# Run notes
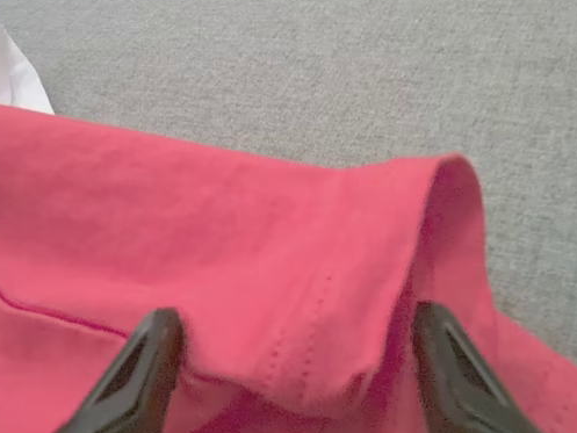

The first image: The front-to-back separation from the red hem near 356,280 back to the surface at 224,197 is 30 mm.
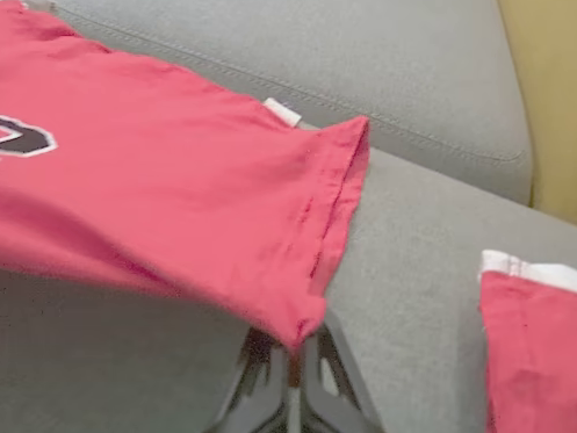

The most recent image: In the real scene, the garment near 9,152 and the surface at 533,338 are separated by 229 mm, point to point.
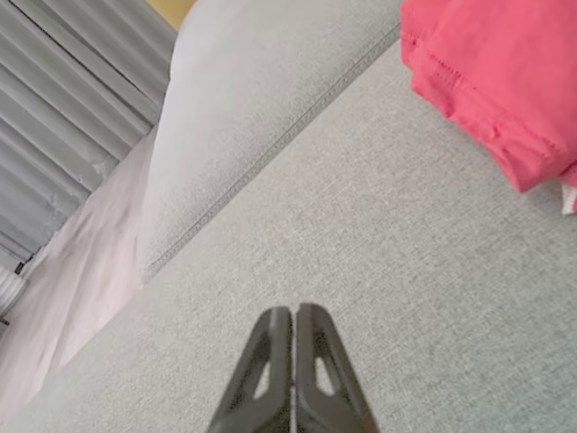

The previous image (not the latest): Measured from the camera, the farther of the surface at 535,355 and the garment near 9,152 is the garment near 9,152.
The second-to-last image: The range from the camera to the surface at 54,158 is 254 mm.
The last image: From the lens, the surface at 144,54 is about 3694 mm away.
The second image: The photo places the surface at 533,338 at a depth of 216 mm.
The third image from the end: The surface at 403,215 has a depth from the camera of 110 mm.
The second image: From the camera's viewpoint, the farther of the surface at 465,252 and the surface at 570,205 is the surface at 570,205.
